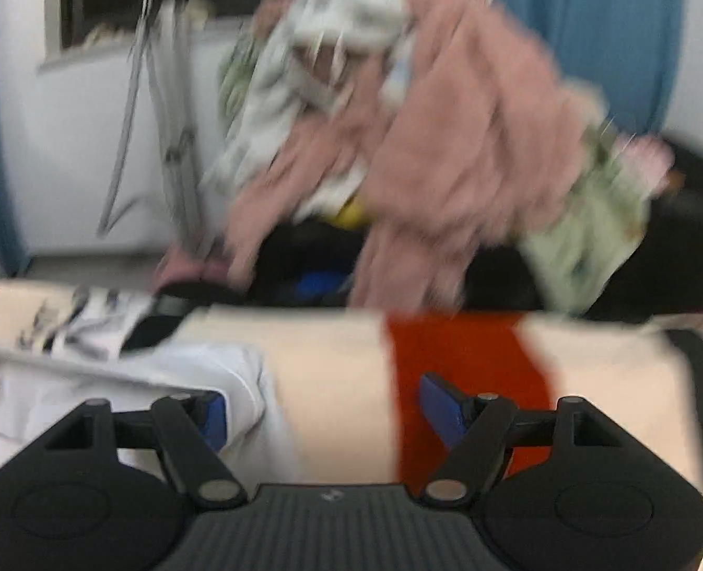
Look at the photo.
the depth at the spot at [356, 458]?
Approx. 5.7 in
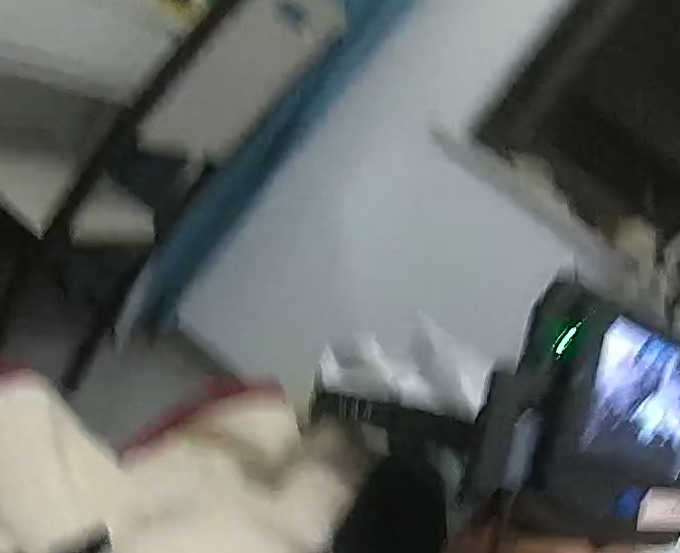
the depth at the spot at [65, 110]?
Approx. 59.9 in
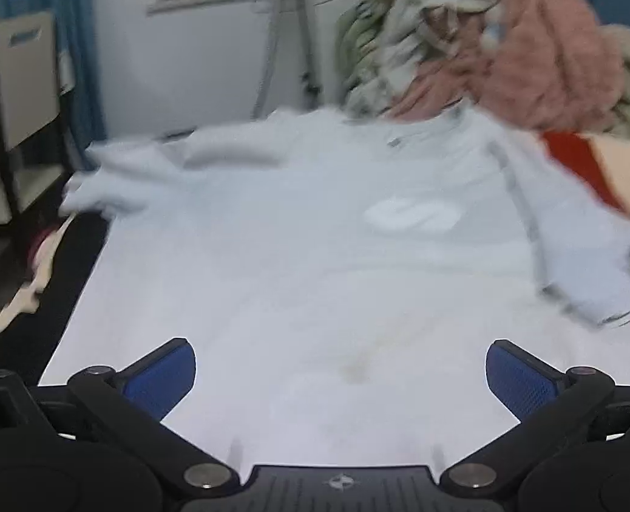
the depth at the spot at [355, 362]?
Approx. 12.0 in
